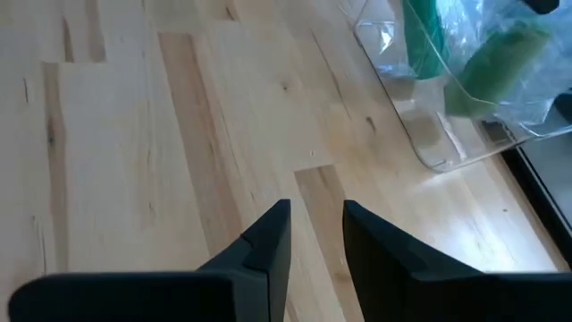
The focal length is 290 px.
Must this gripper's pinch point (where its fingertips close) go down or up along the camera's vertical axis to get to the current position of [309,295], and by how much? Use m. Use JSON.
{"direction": "down", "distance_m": 0.083}

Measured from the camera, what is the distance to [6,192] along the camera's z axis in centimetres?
17.6

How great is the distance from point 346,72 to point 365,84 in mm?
28

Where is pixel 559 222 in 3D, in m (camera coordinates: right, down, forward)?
(0.335, 0.075, 0.359)

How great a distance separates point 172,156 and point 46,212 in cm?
8.4

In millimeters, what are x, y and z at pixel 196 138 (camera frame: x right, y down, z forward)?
(-78, -20, 237)

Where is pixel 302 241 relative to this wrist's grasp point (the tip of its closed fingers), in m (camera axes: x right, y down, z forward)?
(-0.002, 0.046, 0.125)

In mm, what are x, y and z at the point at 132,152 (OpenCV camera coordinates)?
(-118, -7, 213)

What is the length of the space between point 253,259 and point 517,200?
420 mm

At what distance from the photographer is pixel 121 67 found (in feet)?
0.781

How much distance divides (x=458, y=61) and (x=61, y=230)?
1.388 ft

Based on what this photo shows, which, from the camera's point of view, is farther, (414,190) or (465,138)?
(465,138)

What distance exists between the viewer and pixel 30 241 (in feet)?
0.560

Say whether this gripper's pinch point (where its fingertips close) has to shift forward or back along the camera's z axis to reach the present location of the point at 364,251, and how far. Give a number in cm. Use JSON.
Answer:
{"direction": "back", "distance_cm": 2.8}

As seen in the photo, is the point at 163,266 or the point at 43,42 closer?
the point at 163,266

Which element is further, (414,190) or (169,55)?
(414,190)

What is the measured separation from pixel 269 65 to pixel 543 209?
1.274 feet

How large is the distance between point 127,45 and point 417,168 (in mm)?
310

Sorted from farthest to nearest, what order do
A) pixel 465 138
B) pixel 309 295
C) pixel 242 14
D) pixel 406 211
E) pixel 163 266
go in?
pixel 465 138 → pixel 242 14 → pixel 406 211 → pixel 309 295 → pixel 163 266

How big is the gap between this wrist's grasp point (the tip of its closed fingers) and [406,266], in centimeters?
5.1

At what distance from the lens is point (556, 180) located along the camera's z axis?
1.269 ft

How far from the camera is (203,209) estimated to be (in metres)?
0.215

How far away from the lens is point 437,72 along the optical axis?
34.8cm

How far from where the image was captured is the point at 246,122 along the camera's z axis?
0.855 feet

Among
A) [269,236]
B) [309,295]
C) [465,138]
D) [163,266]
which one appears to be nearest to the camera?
[269,236]

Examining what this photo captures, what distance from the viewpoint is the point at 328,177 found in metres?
0.269

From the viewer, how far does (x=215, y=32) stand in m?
0.291
